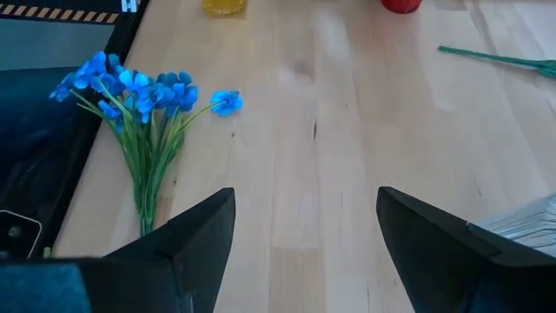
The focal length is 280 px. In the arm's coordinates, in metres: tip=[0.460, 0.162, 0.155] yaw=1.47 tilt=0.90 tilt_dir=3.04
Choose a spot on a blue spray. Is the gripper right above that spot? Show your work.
Blue spray: at (139, 96)
Going straight down, the gripper lands at: (287, 269)
Error right in the picture: about -0.145 m
Error up in the picture: about 0.149 m
Picture right, in the arm's axes = (cos(yaw), sin(yaw)) = (cos(1.47), sin(1.47)) = (0.101, 0.995)
Picture up, in the arm's axes = (-sin(yaw), cos(yaw)) = (-0.995, 0.101)
Move = error right * picture right + error up * picture up = -0.145 * (0.101, 0.995) + 0.149 * (-0.995, 0.101) = (-0.163, -0.129) m
Target = tip + move = (0.460, 0.162) + (-0.163, -0.129) = (0.297, 0.033) m
Distance to move = sqrt((-0.163)^2 + (-0.129)^2) = 0.208 m
Lined up (within 0.02 m)? 0.208 >= 0.02, so no
